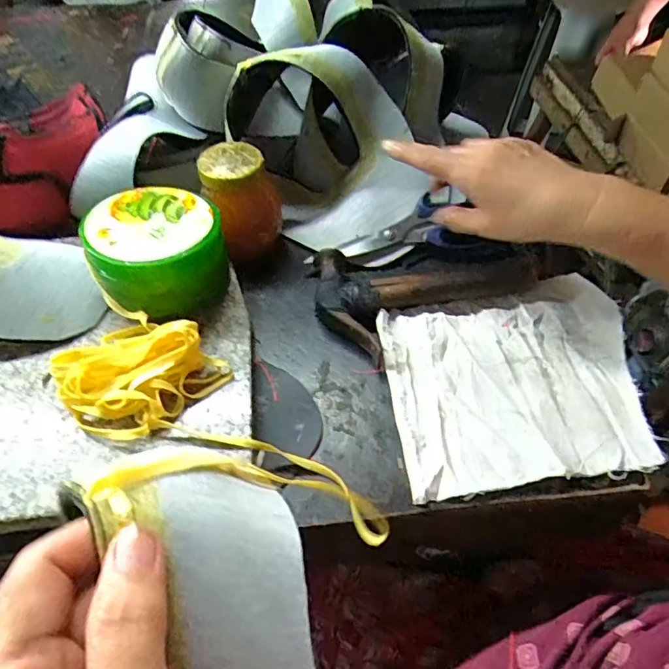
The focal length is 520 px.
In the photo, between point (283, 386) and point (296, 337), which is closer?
point (283, 386)

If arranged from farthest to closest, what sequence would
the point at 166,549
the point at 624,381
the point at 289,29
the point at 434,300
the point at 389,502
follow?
1. the point at 289,29
2. the point at 434,300
3. the point at 624,381
4. the point at 389,502
5. the point at 166,549

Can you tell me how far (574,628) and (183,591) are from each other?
284mm

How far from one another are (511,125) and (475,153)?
1.74 m

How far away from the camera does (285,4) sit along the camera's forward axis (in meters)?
0.54

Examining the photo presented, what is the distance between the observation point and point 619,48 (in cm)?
107.0

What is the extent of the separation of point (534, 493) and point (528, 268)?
0.20 meters

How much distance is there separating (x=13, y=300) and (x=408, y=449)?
1.018 feet

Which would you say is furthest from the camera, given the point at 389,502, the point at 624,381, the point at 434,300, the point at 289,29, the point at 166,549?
the point at 289,29

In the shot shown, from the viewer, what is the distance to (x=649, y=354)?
94.8cm

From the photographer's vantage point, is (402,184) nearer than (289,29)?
Yes

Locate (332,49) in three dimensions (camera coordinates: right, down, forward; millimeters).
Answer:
(-2, -263, 477)

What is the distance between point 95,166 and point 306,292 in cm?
22.7

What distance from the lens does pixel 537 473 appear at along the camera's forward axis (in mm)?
336

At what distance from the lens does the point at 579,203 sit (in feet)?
1.14

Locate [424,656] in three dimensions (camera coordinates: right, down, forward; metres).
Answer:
(0.071, 0.253, 0.407)

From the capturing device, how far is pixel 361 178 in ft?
1.64

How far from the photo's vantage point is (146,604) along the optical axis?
0.15 m

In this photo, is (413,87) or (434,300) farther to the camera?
(413,87)

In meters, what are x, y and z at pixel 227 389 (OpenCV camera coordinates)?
(-0.076, 0.040, 0.370)

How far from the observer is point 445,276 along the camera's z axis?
1.403 feet

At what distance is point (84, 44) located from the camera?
0.87 m
